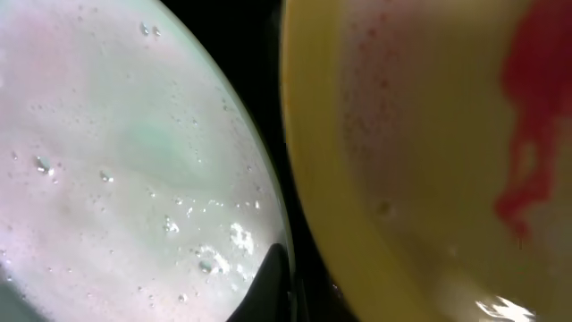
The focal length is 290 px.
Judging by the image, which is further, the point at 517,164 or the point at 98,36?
the point at 98,36

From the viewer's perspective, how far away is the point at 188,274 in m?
0.120

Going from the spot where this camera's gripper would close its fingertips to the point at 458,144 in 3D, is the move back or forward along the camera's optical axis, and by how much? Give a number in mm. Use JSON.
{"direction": "back", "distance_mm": 21}

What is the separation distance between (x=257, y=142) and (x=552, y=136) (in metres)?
0.076

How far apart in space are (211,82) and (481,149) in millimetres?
80

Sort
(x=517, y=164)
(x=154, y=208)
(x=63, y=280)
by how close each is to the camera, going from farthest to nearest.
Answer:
(x=63, y=280) > (x=154, y=208) > (x=517, y=164)

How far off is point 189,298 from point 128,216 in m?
0.044

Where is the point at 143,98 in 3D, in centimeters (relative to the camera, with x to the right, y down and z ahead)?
(-5.0, -2.2, 10.4)

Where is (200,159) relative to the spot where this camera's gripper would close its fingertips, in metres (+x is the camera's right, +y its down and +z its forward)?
(-0.029, -0.035, 0.009)

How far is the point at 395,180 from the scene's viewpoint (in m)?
0.081

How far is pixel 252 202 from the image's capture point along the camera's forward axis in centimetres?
10.2

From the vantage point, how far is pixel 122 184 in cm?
11.9

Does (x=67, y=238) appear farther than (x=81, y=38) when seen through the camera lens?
Yes

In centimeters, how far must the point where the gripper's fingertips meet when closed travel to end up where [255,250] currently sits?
1.5

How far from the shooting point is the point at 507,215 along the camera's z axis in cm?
7.5

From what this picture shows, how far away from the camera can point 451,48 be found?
6.9 centimetres

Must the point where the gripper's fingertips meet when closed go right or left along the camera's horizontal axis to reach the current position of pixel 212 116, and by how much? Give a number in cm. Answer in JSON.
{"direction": "left", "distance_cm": 2.4}

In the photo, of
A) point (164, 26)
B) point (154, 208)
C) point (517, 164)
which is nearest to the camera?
point (517, 164)

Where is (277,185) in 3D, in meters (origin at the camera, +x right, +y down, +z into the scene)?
(-0.002, 0.009, 0.096)

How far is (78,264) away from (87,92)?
8.6 centimetres

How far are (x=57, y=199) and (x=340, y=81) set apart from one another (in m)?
0.138

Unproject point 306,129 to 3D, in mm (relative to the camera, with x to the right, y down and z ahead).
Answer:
(7, -9, 84)

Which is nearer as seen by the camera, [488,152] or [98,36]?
[488,152]

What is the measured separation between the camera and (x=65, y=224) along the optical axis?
135 millimetres

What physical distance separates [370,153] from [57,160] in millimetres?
131

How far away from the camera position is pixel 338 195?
0.281 feet

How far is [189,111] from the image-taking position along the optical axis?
0.100 metres
